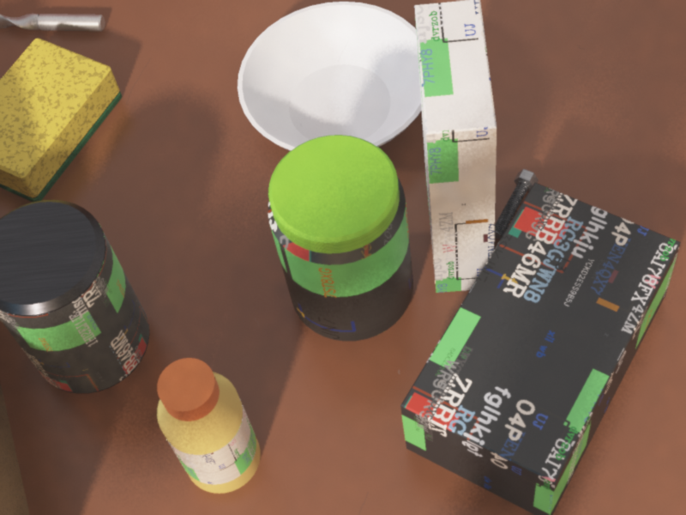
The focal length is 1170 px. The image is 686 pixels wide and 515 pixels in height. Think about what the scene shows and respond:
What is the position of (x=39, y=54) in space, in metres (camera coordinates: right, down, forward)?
(-0.212, -0.142, 0.819)

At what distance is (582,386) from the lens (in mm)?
619

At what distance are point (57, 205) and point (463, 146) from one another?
0.758 feet

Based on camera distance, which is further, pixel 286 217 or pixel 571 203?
pixel 571 203

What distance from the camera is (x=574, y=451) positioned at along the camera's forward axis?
2.008 feet

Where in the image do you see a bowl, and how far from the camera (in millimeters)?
[332, 75], 821 millimeters

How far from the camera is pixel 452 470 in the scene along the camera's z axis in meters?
0.665

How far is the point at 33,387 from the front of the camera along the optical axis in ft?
2.371

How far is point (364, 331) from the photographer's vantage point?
701mm

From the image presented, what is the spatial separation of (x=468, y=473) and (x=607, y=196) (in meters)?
0.213

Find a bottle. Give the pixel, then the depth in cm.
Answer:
[207, 426], 60.9 cm

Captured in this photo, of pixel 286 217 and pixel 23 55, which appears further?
pixel 23 55

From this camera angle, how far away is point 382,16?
31.79 inches

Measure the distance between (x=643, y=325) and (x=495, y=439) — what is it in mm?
122

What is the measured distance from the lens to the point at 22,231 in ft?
2.129

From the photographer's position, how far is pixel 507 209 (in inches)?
29.27

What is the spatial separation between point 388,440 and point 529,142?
0.754ft

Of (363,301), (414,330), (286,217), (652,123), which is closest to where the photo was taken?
(286,217)

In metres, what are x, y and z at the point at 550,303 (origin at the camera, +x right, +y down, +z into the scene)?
(0.115, 0.025, 0.646)
